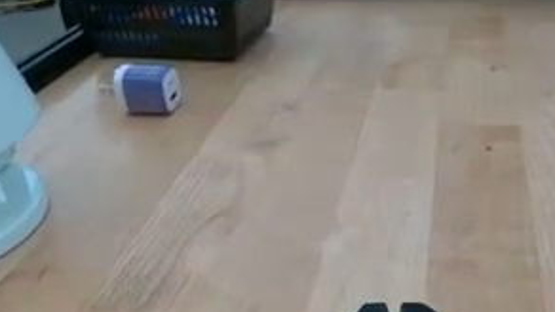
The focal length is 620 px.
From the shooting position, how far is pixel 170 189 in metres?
0.335

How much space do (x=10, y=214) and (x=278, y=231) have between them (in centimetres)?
13.3

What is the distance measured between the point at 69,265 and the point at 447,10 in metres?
0.415

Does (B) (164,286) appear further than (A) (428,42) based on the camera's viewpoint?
No

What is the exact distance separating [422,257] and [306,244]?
2.07 inches

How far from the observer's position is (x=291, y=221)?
0.295 m

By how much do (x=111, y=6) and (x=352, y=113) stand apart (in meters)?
0.228

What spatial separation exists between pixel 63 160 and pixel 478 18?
36.0cm

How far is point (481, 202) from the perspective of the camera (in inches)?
11.51

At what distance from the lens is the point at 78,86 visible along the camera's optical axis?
1.569 ft

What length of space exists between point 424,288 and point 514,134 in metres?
0.148

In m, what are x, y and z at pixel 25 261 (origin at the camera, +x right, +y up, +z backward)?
(-0.115, -0.049, -0.290)

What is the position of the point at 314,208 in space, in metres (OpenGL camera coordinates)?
(0.019, -0.026, -0.303)

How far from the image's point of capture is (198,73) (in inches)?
18.92

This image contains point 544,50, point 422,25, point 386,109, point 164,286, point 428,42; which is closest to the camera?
point 164,286

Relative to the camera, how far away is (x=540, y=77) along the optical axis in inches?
16.42

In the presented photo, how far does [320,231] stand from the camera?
28.6cm

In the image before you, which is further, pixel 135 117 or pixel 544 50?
pixel 544 50

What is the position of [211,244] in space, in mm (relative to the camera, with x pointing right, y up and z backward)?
(-30, -41, -286)

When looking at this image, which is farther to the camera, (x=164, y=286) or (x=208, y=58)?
(x=208, y=58)

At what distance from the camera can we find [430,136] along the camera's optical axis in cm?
35.7

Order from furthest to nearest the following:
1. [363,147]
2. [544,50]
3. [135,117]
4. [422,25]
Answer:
[422,25]
[544,50]
[135,117]
[363,147]

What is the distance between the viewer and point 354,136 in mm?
367
